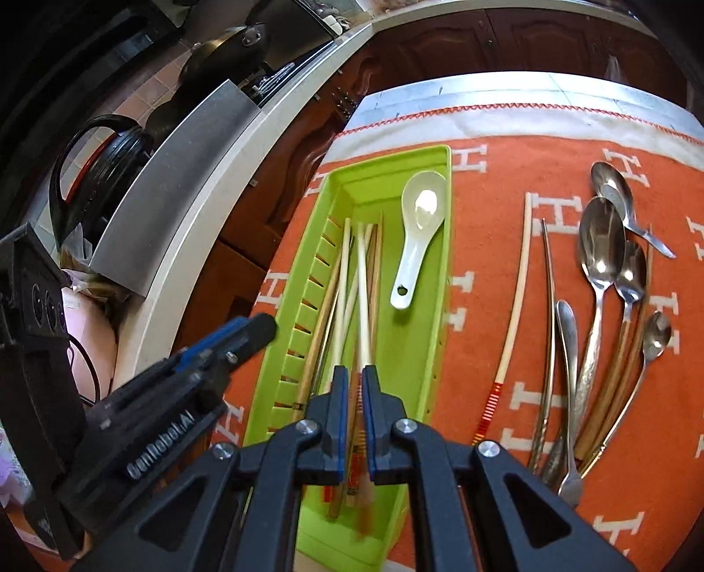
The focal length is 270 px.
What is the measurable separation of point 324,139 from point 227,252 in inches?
11.59

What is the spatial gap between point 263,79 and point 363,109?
0.377 metres

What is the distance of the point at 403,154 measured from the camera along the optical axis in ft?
0.638

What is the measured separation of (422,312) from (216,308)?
0.258m

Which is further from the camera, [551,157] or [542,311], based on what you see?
[551,157]

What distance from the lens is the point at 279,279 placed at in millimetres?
279

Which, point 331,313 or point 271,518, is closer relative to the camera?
point 271,518

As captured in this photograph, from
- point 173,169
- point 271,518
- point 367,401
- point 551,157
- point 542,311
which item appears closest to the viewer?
point 271,518

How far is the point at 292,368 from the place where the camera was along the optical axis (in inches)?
7.74

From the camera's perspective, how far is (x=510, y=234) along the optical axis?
0.561ft

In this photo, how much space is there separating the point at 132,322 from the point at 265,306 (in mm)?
201

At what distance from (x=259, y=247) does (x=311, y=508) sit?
32.4 cm

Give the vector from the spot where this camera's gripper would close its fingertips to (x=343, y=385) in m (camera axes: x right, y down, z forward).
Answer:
(-0.005, -0.003, -0.023)

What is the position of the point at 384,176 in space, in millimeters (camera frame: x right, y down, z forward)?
(28, -113, 220)

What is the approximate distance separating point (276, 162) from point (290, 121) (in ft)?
0.235

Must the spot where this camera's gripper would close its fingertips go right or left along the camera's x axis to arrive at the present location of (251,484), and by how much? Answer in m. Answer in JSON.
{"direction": "left", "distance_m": 0.032}

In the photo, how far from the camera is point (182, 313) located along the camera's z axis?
0.834ft

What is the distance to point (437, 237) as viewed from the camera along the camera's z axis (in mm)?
199

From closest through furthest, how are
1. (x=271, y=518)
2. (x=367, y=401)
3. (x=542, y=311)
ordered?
(x=271, y=518)
(x=367, y=401)
(x=542, y=311)

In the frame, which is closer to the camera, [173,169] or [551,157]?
[551,157]

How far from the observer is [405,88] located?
13.64 inches

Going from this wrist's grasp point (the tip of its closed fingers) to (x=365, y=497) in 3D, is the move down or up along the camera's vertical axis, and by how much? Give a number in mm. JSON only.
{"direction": "down", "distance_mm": 93}

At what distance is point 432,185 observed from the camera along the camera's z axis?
19.6 centimetres

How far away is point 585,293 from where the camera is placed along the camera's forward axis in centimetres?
12.7

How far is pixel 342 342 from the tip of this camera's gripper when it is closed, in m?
0.075

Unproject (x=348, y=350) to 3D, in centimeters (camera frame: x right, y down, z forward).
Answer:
(-0.4, 3.5, 20.1)

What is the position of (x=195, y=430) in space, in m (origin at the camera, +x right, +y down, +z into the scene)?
(-0.053, 0.042, 0.071)
